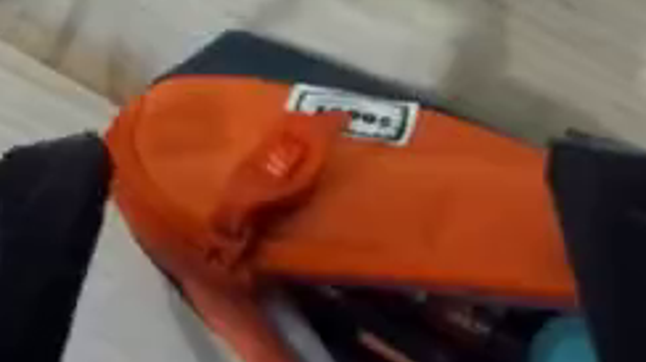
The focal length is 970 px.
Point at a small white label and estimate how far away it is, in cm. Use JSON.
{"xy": [382, 117], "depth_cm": 27.5}
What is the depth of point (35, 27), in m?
0.332
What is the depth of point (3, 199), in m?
0.161
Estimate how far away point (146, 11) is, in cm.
32.7
